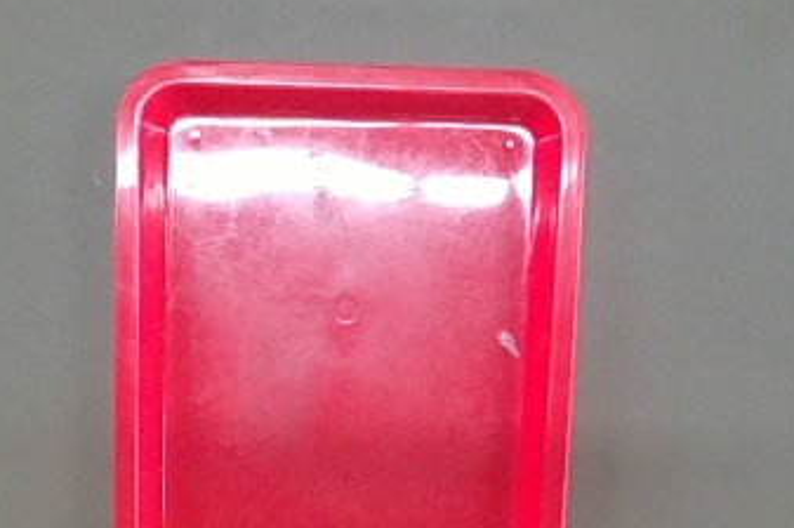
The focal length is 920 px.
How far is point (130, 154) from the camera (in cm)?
51.5
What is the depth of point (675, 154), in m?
0.54
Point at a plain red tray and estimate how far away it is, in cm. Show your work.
Pixel: (347, 241)
Opposite edges: (119, 346), (571, 359)
Size in pixels = sqrt((571 - 119)^2 + (359 - 346)^2) = 452 px
True size: about 26.2 cm
Depth = focal length * true size / size in pixels = 920 * 26.2 / 452 = 53.3 cm
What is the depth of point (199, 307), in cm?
55.4
